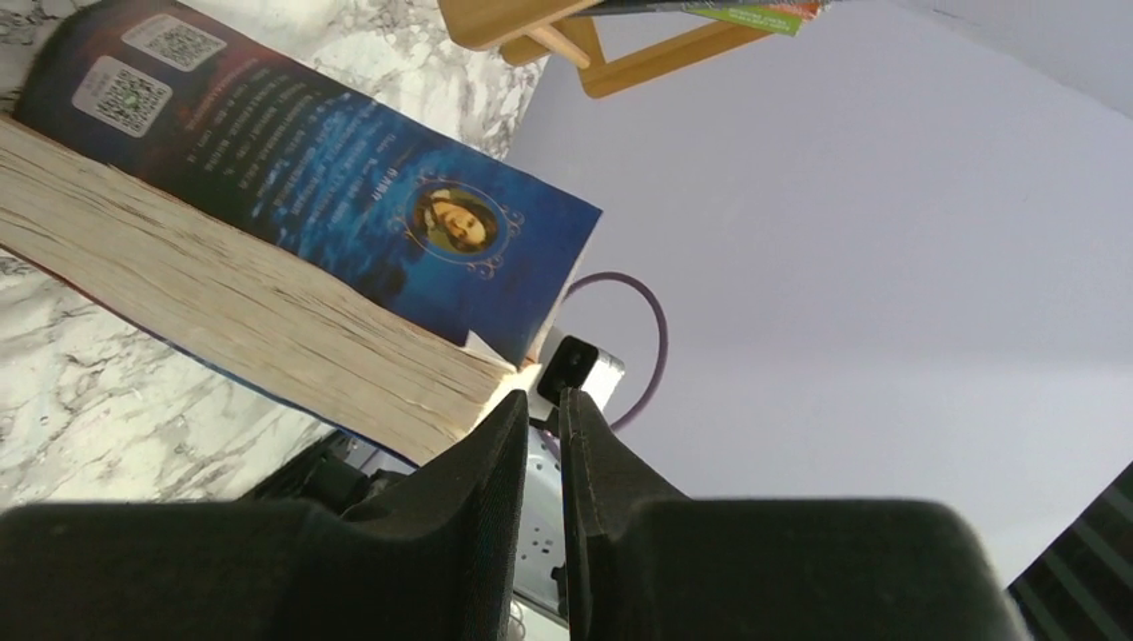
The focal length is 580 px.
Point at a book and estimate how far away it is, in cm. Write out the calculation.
Position in the image: (317, 243)
Opposite edges: (210, 364), (345, 88)
Span in the image = sqrt((345 - 210)^2 + (364 - 88)^2) = 307 px
True span ≈ 11.8 cm
Distance = focal length * true span / span in the image = 580 * 11.8 / 307 = 22.3 cm
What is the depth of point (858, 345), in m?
0.813
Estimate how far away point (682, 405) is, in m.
0.895
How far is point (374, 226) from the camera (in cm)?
21.1
